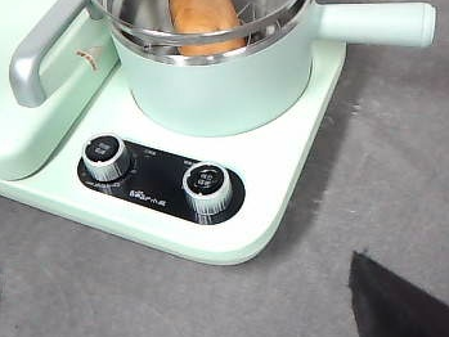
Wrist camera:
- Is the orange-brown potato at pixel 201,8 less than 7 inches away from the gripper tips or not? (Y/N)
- N.
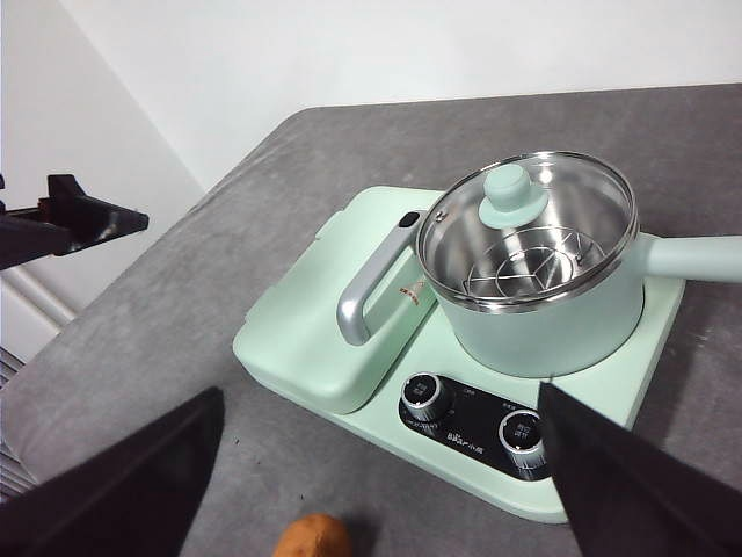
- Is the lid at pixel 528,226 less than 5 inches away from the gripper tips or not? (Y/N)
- N.
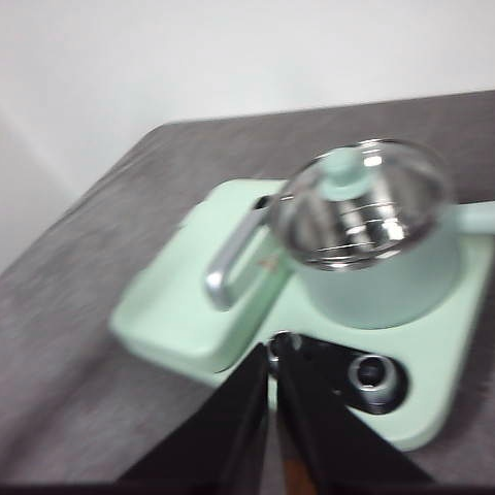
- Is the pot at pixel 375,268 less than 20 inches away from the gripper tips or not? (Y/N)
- Y.
